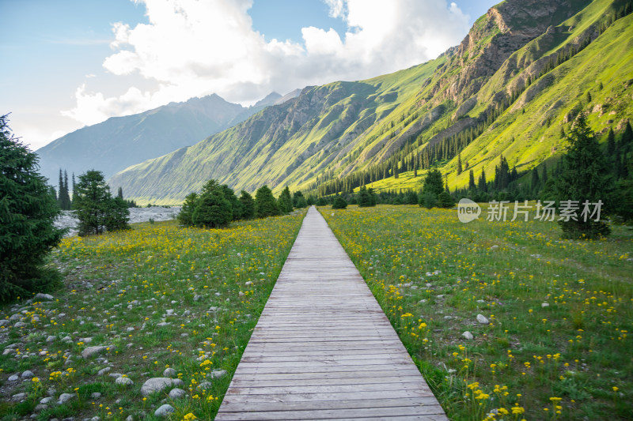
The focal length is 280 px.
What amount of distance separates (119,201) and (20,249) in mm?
24562

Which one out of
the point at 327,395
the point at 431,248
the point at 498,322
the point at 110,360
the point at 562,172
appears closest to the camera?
the point at 327,395

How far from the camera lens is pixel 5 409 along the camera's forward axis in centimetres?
493

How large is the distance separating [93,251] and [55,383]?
14.9 metres

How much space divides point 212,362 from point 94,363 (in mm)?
2881

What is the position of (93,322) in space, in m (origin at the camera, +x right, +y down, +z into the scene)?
(-6.88, 3.47, 8.50)

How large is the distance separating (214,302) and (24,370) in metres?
4.87

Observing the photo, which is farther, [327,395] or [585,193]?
[585,193]

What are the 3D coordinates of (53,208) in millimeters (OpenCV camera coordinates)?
(-10432, -94, 10914)

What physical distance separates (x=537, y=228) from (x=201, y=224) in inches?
1273

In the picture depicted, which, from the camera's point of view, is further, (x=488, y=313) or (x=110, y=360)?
(x=488, y=313)

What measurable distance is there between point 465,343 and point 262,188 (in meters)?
41.7

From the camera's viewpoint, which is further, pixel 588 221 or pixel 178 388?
pixel 588 221

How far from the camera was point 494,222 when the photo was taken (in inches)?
1137

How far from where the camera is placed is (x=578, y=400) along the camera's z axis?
5023 mm

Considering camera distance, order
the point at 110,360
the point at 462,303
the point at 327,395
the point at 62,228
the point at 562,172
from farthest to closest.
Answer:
the point at 562,172 → the point at 62,228 → the point at 462,303 → the point at 110,360 → the point at 327,395

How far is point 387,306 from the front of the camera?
9250 millimetres

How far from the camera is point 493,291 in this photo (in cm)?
1007

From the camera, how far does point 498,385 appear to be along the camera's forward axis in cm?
545

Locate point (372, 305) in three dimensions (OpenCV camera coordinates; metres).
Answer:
(1.88, 3.21, 9.30)

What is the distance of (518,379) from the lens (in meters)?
5.55

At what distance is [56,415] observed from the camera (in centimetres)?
494

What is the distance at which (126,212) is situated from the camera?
31.6 meters
